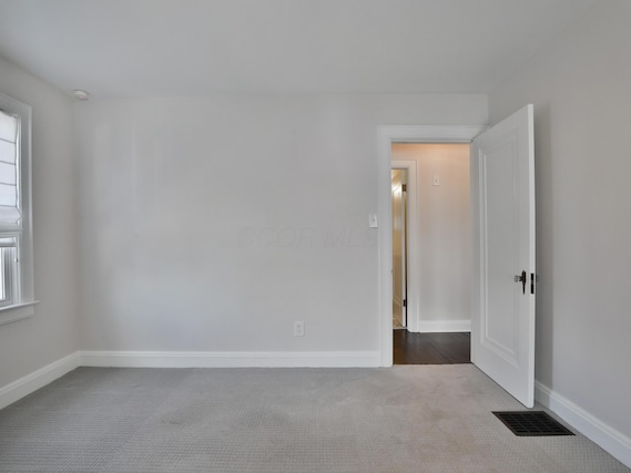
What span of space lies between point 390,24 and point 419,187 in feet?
7.53

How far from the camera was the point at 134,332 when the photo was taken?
111 inches

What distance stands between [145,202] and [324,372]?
2.22m

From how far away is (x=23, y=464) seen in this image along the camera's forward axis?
1.60m

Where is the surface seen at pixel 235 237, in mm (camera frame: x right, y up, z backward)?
(-736, -10, -2828)

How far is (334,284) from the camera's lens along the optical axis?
2.84m

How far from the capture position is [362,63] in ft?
7.65

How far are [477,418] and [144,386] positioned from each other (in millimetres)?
2449

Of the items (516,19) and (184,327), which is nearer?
(516,19)

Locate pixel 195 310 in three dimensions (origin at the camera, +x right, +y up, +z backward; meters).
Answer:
(-1.10, -0.68, -2.82)

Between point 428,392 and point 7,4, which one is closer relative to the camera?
point 7,4

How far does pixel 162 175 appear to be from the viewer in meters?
2.81

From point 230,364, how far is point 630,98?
326cm

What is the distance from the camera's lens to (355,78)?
2.54 meters

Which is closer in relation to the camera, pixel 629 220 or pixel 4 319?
pixel 629 220

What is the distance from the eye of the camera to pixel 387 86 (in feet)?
8.86

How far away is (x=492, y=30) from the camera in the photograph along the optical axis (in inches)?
78.5

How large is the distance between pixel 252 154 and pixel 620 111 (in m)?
2.46

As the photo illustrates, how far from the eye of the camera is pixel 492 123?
2.79 m

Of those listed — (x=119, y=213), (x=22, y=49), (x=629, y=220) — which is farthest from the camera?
(x=119, y=213)

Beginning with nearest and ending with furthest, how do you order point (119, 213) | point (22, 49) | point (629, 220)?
point (629, 220) < point (22, 49) < point (119, 213)

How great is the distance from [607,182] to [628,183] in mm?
114

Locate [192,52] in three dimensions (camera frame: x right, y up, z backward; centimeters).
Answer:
(-87, 129, -216)
